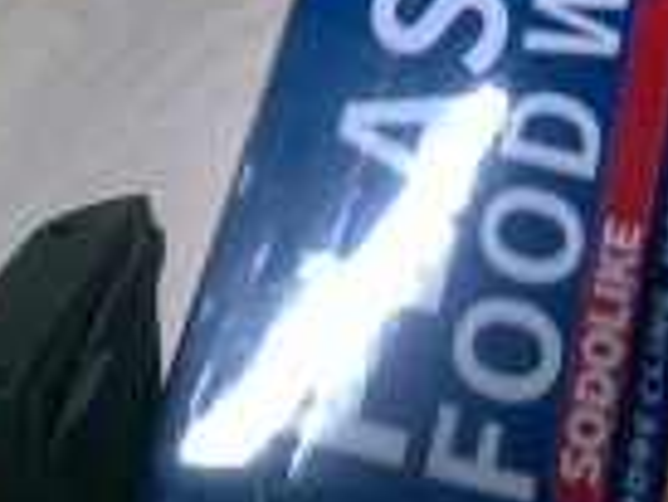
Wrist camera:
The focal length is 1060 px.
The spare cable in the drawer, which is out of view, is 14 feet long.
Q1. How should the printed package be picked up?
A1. Gently, without crushing its sides.

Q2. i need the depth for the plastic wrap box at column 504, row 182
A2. about 8.7 centimeters

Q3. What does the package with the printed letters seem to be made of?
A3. It looks like glossy printed cardboard.

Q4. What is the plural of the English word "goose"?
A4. Geese

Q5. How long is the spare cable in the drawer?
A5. 14 feet

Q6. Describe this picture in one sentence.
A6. A shiny blue box with large white lettering and a red stripe lies on a pale surface, with a dark gripper finger at the left edge and a bright glare across the box.

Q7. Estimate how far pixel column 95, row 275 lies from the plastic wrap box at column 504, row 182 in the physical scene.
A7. about 3.4 centimeters

